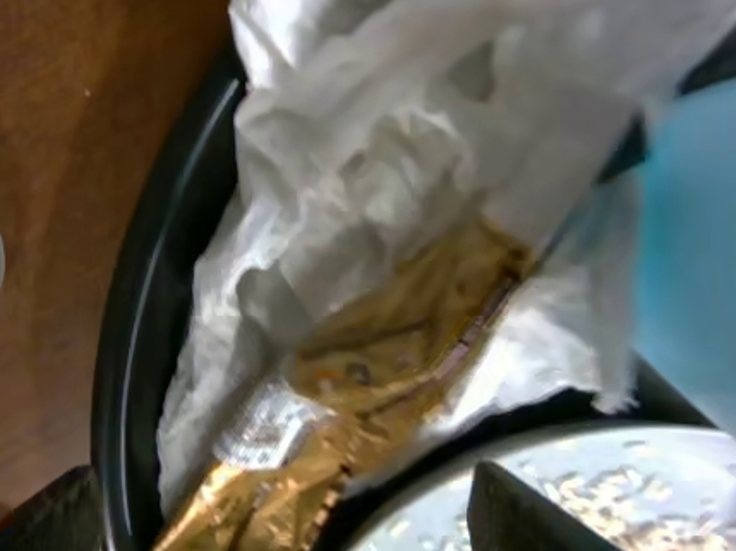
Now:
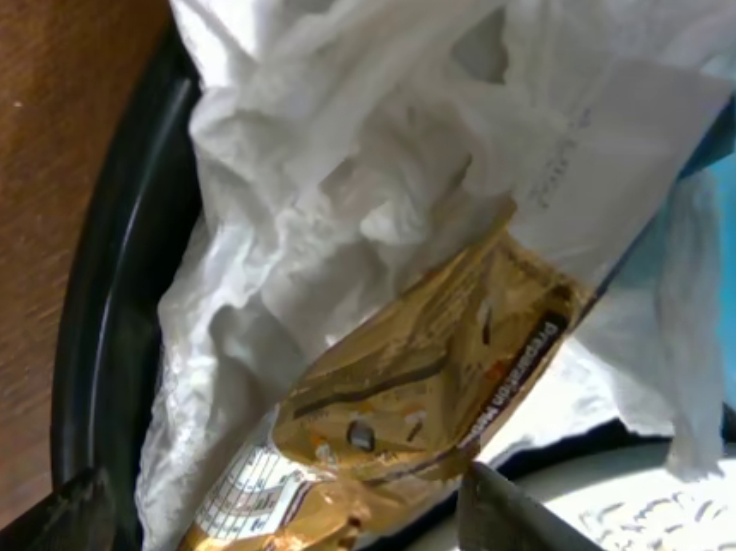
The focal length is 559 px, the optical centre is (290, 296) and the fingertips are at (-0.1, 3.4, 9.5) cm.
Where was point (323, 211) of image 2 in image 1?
[337, 194]
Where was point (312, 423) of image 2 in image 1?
[318, 363]
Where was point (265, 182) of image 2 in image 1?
[292, 168]
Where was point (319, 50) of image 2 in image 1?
[343, 65]
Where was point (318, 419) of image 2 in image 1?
[322, 361]
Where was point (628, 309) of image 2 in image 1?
[574, 285]
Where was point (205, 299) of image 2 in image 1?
[237, 258]
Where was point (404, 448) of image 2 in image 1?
[392, 380]
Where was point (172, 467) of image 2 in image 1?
[193, 408]
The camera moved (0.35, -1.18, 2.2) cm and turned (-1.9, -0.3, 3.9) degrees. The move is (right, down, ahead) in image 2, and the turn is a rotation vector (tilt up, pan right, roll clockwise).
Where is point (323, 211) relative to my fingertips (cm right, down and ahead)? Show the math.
In image 1: (337, 194)
Lens distortion: small
Corrected for the turn = (337, 194) rotated by (1.9, 0.3, -3.9) degrees = (333, 172)
Parallax in y = 172 - 211 = -39 px
Pixels from centre = 172 - 296 = -124 px
Depth = (focal length · move down - pixels from centre · move ahead) / parallax = (559 · (-1.18) - (-124) · 2.2) / (-39) = (-659.62 - (-272.8)) / (-39) = -386.82 / (-39) = 9.9 cm
Right of the camera = (x - centre x) · depth / focal length = (323 - 290) · 9.9 / 559 = 0.6 cm
Down from the camera = (y - centre y) · depth / focal length = (211 - 296) · 9.9 / 559 = -1.5 cm
From the fingertips = (right, down, depth) - fingertips = (0.6, -1.5, 9.9) - (-0.1, 3.4, 9.5) = (0.7, -4.9, 0.4) cm
Would the fingertips close on that exact spot? no
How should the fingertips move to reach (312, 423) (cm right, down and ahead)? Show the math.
In image 1: (318, 363)
Lens distortion: small
Corrected for the turn = (318, 363) rotated by (1.9, 0.3, -3.9) degrees = (325, 342)
Parallax in y = 342 - 423 = -81 px
Pixels from centre = 342 - 296 = 46 px
Depth = (focal length · move down - pixels from centre · move ahead) / parallax = (559 · (-1.18) - 46 · 2.2) / (-81) = (-659.62 - 101.2) / (-81) = -760.82 / (-81) = 9.4 cm
Right of the camera = (x - centre x) · depth / focal length = (312 - 290) · 9.4 / 559 = 0.4 cm
Down from the camera = (y - centre y) · depth / focal length = (423 - 296) · 9.4 / 559 = 2.1 cm
From the fingertips = (right, down, depth) - fingertips = (0.4, 2.1, 9.4) - (-0.1, 3.4, 9.5) = (0.5, -1.3, -0.1) cm
Would the fingertips close on that exact spot? maybe
